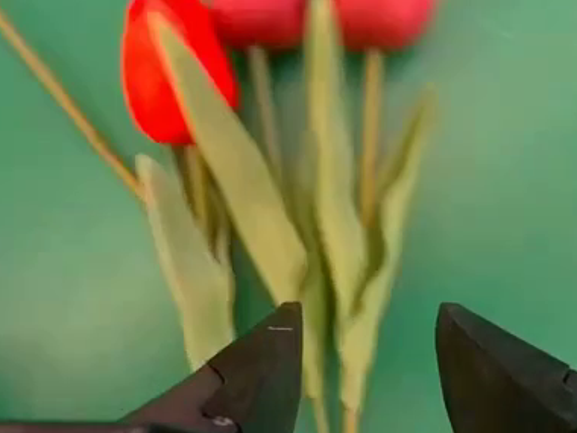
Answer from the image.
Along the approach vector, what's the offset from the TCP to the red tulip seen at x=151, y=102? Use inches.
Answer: about 2.3in
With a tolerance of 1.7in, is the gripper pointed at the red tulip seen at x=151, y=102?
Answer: no
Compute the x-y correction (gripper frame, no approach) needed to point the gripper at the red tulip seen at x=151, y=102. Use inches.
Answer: left 2.3in; up 1.7in
